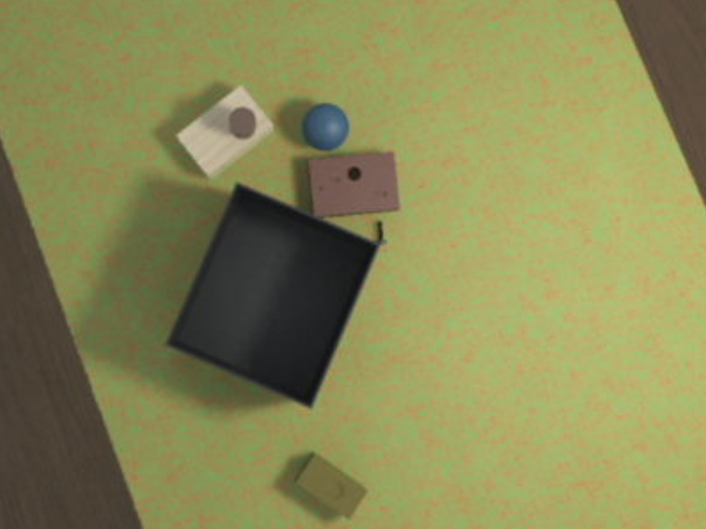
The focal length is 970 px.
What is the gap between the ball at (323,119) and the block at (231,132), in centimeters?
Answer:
About 3.3 centimetres
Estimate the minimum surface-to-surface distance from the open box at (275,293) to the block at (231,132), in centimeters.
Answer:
About 3.5 centimetres
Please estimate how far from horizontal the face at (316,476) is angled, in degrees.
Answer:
About 1 deg
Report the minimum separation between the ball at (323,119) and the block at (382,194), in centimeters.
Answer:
About 0.8 centimetres
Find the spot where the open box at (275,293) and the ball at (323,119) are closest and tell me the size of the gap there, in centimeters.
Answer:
About 8.2 centimetres
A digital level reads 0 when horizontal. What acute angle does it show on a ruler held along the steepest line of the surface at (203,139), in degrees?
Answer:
About 0 deg
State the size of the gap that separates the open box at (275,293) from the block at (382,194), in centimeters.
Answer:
About 0.8 centimetres
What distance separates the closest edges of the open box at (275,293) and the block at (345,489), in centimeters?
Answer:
About 5.9 centimetres
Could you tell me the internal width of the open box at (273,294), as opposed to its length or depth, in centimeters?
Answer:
About 16.3 centimetres
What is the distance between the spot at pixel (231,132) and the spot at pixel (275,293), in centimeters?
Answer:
About 19.7 centimetres
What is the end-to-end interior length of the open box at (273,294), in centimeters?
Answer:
About 18.4 centimetres
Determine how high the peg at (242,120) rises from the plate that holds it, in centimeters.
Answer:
About 3.9 centimetres
